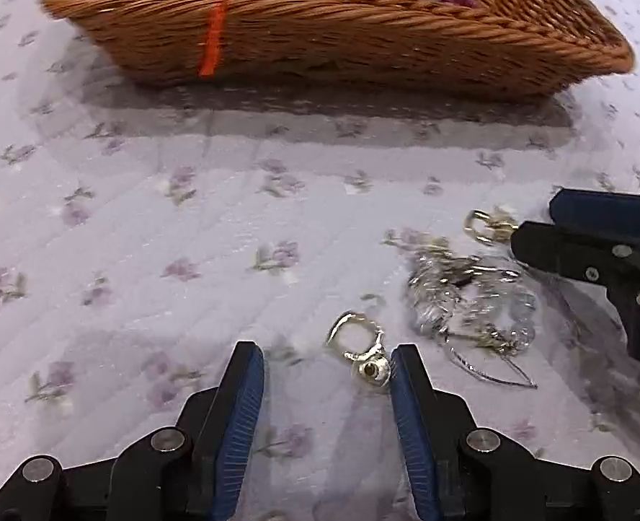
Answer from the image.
the gold earring at pixel (x=358, y=346) range from camera	133 millimetres
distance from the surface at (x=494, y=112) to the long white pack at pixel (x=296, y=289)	Not visible
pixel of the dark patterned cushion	Not found
the surface at (x=35, y=397) depth	103 millimetres
the surface at (x=212, y=358) z-depth	123 millimetres
